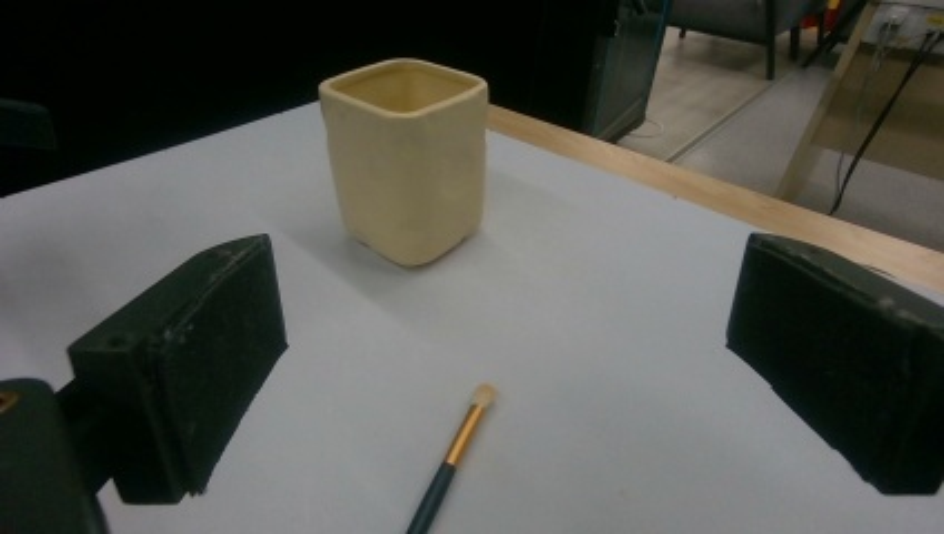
[request] Relative to the thin dark handle at (437, 488), how far left/right, up/down and forward/back is the brush at (484, 394), using the camera's directions?
[reply] right by 0.8 inches; up by 1.2 inches; forward by 1.5 inches
[request] Toward the cup at (404, 205), does the brush at (484, 394) need to move up or down in the image?
[reply] up
[request] Is the cup at (404, 205) narrow enough to fit in a gripper that opens to 2 inches?
[reply] no
